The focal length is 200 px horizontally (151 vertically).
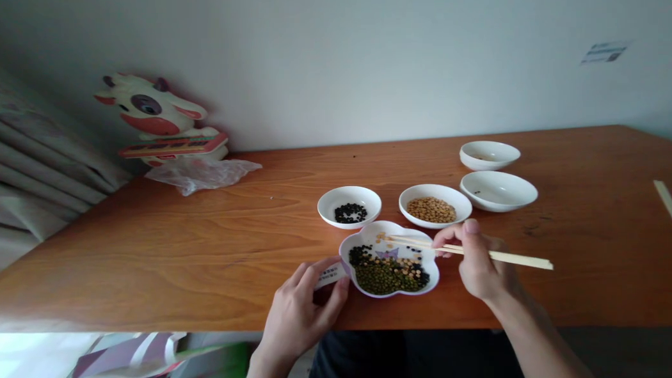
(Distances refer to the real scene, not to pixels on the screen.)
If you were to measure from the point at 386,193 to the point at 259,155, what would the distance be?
45.4 cm

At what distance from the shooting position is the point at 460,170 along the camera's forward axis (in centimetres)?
49.1

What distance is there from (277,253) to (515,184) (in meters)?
0.472

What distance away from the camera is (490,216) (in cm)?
36.1

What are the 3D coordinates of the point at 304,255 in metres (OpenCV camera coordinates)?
(-0.054, 0.152, 0.350)

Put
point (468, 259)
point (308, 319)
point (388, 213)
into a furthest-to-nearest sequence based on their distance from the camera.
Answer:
point (388, 213) → point (308, 319) → point (468, 259)

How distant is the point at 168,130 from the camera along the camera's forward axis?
58.1cm

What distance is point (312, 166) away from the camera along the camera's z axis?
22.18 inches

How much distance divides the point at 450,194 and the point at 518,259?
7.95 inches

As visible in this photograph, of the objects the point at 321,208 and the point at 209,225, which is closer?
the point at 321,208

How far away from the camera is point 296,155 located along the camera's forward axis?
0.631m

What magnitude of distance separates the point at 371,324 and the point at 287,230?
232 millimetres

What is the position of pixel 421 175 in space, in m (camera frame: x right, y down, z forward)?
(0.215, -0.047, 0.492)

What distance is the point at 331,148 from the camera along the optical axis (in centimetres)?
64.6

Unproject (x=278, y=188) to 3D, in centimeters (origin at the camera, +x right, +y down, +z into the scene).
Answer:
(-14.5, -0.3, 51.0)

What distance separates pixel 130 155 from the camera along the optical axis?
59.8 cm

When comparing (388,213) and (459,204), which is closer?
(459,204)

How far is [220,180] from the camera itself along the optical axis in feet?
1.797

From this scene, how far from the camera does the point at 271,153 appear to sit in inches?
26.06

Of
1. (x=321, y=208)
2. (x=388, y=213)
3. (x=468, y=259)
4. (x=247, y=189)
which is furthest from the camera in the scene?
(x=247, y=189)

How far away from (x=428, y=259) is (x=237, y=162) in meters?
0.559

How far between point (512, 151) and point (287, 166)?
0.566 m

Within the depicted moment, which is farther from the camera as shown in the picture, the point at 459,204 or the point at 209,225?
the point at 209,225
